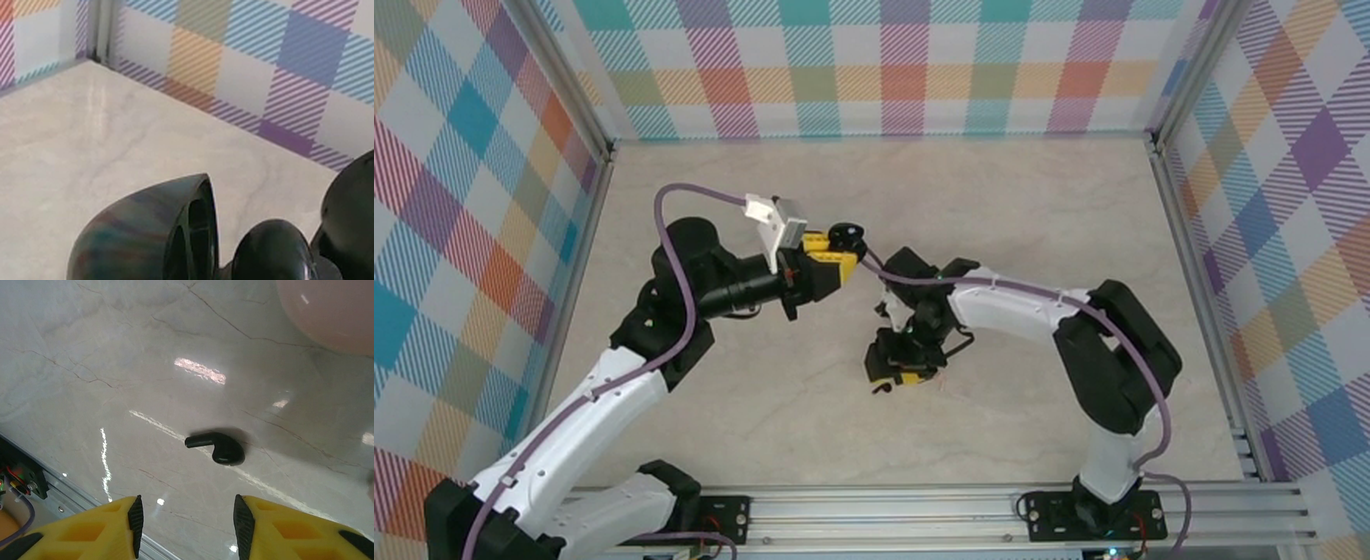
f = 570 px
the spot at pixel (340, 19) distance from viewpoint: 738 mm
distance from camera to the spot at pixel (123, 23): 936 mm
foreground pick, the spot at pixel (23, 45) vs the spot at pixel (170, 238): The spot at pixel (170, 238)
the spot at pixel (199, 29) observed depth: 864 mm
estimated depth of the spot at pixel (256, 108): 862 mm
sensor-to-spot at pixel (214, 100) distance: 898 mm
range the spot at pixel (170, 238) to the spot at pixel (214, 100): 833 mm
